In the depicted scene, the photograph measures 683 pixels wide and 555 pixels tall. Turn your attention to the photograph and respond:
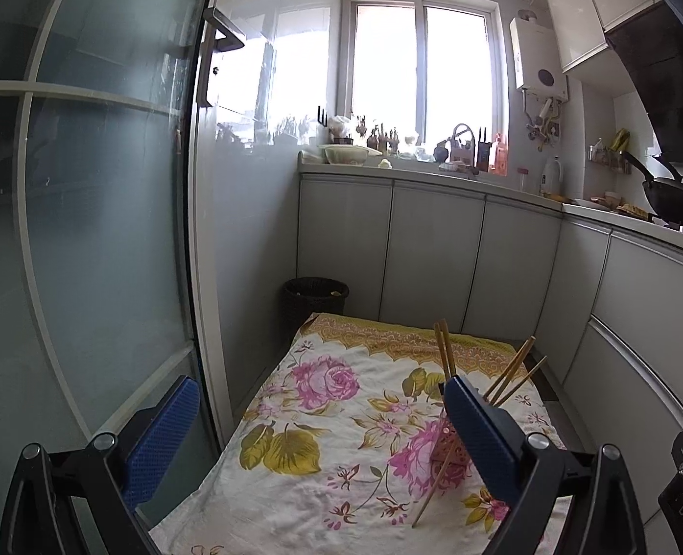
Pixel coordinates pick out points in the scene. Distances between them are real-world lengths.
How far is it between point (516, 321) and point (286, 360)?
1.14 meters

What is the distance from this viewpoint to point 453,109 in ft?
5.34

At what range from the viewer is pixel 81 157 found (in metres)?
0.20

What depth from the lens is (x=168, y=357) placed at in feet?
1.29

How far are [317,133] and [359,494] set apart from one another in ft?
5.00

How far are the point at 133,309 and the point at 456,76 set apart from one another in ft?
6.91

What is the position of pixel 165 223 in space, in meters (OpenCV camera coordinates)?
(-0.242, -0.079, 0.365)

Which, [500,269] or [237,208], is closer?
[237,208]

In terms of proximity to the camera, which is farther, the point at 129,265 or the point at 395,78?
the point at 395,78

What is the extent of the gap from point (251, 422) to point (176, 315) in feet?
0.74

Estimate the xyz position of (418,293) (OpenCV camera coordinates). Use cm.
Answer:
(34.4, 6.9, 131.3)

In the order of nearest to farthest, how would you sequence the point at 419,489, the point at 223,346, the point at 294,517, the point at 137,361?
1. the point at 294,517
2. the point at 137,361
3. the point at 419,489
4. the point at 223,346

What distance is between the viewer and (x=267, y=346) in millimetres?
1093

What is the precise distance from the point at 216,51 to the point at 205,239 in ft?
1.04

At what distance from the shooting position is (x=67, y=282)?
20.5 cm

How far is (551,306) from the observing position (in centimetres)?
114.0

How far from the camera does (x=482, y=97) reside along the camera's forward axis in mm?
1556

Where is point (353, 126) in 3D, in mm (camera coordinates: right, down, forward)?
(81, -919, 1681)

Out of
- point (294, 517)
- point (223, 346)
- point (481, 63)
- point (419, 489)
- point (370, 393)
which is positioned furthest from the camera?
point (481, 63)

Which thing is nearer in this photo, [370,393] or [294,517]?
[294,517]

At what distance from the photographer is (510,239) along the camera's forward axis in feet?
3.84

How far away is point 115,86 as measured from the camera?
0.685 feet

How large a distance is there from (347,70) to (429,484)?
6.954 ft
